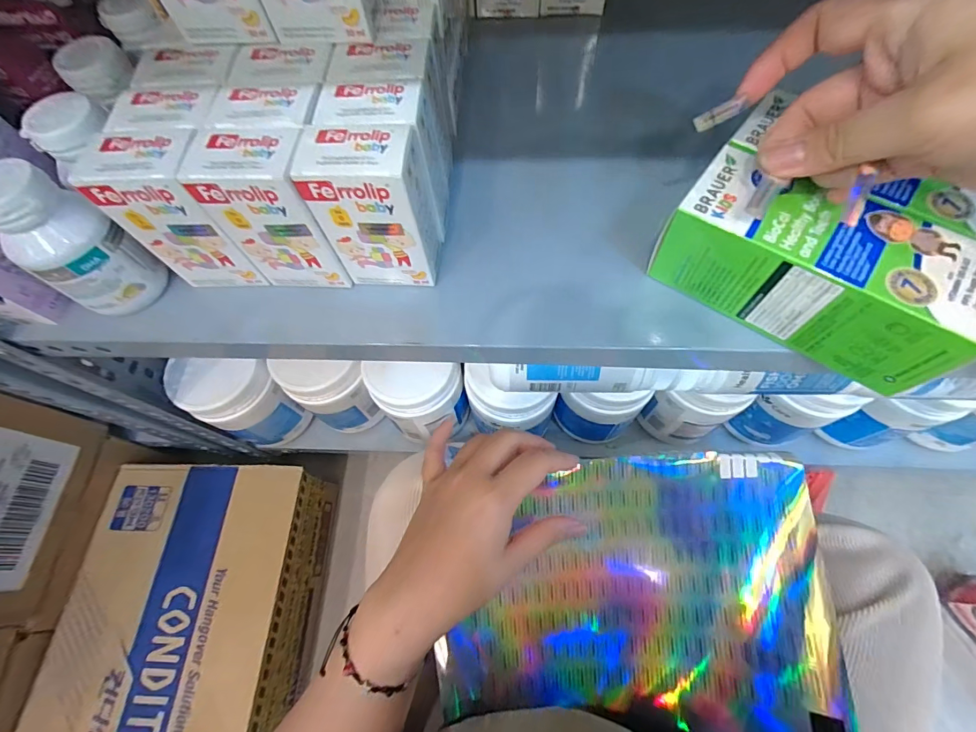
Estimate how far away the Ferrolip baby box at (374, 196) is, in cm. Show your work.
Opposite edges: (365, 125), (365, 284)
True span ≈ 9.4 cm
Apparent span = 284 − 125 = 159 px
Focal length ≈ 420 px
Distance from the camera = focal length × true span / apparent span = 420 × 9.4 / 159 = 24.8 cm
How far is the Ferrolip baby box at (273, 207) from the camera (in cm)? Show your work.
Opposite edges: (196, 135), (352, 285)
True span ≈ 12.9 cm
Apparent span = √((352 − 196)² + (285 − 135)²) = 216 px
Distance from the camera = focal length × true span / apparent span = 420 × 12.9 / 216 = 25.1 cm
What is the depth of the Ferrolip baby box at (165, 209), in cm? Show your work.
Opposite edges: (95, 139), (267, 284)
True span ≈ 13.7 cm
Apparent span = √((267 − 95)² + (284 − 139)²) = 225 px
Distance from the camera = focal length × true span / apparent span = 420 × 13.7 / 225 = 25.6 cm
